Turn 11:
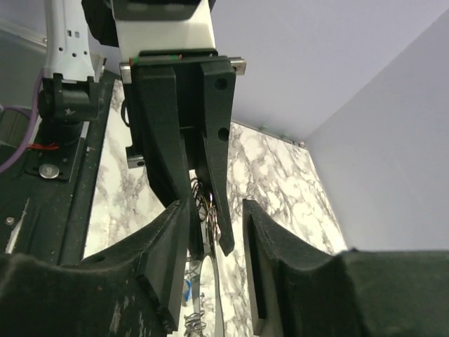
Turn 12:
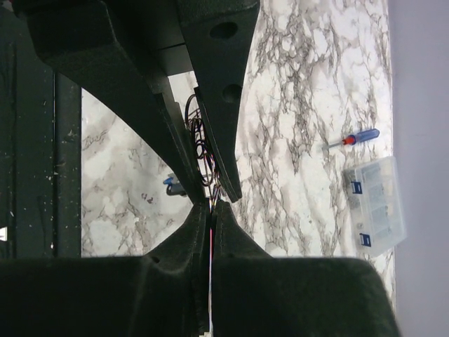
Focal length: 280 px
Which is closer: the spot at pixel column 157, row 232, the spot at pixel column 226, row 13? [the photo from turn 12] The spot at pixel column 226, row 13.
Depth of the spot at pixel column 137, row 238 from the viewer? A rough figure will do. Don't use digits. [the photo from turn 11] Nine centimetres.
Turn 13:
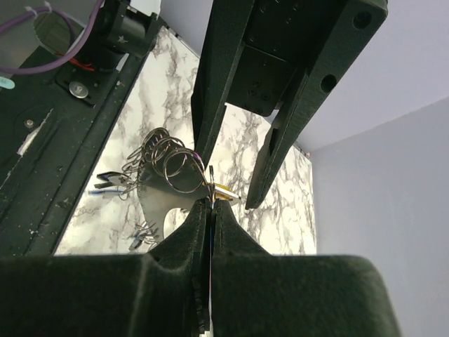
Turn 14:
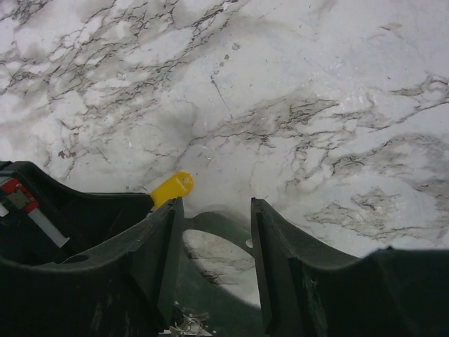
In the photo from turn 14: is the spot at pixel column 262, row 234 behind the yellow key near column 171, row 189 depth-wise No.
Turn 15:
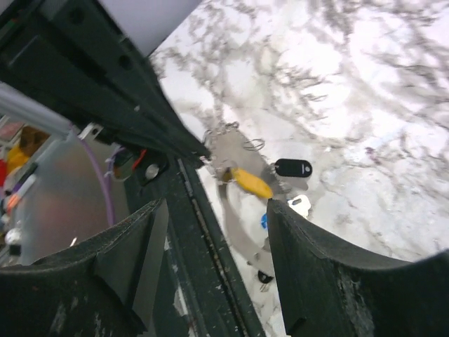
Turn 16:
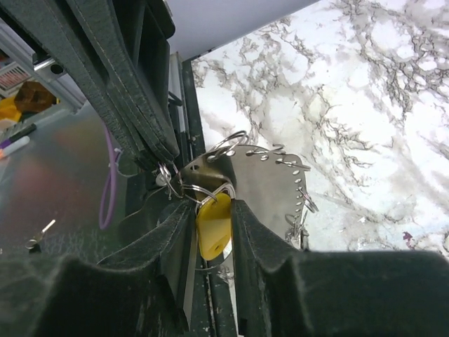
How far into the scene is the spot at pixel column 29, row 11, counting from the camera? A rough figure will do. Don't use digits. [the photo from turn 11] Sixty-one centimetres.
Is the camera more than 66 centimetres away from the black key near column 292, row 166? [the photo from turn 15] No.
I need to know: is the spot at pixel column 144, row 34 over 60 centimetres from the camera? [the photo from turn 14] No.
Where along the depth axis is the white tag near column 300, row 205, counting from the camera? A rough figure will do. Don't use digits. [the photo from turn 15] Thirty-three centimetres.
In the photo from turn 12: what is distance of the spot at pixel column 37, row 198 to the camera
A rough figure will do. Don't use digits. Thirty-five centimetres.
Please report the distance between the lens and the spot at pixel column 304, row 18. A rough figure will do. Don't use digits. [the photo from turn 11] Sixty-nine centimetres.
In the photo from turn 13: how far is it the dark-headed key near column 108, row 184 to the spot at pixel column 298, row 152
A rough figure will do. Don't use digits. Seventy-two centimetres.
